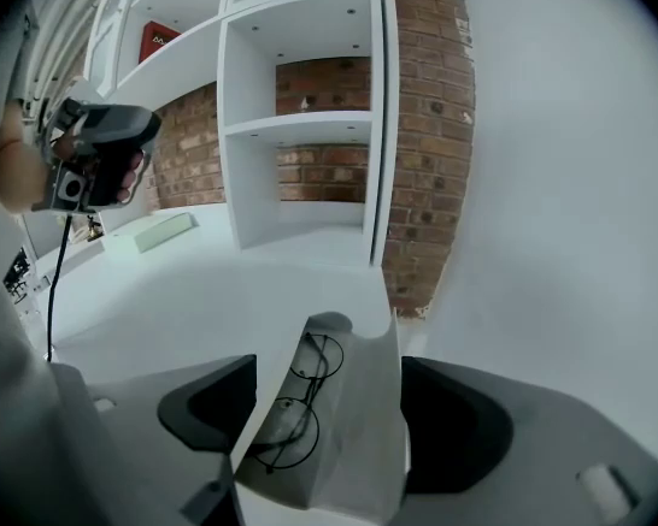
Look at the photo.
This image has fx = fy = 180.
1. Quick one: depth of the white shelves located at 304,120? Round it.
Approx. 9 in.
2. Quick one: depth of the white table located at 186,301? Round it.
Approx. 9 in.
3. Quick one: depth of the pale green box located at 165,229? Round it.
Approx. 19 in.
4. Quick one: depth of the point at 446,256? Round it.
Approx. 24 in.
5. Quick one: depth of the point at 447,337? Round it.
Approx. 22 in.
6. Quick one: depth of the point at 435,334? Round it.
Approx. 25 in.
